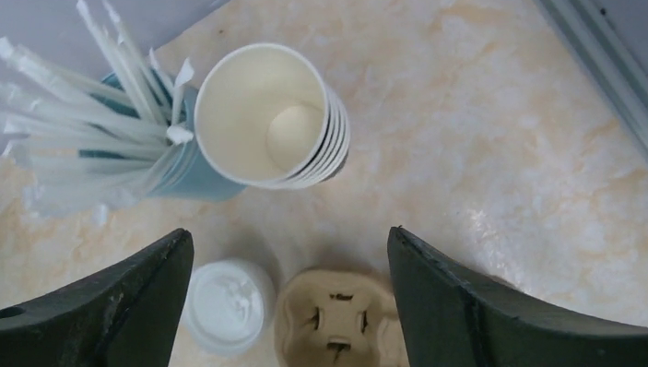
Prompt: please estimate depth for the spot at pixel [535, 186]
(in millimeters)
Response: 400 millimeters

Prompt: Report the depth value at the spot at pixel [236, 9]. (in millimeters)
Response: 468 millimeters

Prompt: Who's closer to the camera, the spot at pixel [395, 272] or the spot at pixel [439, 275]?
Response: the spot at pixel [439, 275]

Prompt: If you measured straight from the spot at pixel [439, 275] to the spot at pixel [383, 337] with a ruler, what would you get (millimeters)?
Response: 261 millimeters

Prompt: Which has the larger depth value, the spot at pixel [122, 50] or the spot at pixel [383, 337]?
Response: the spot at pixel [383, 337]

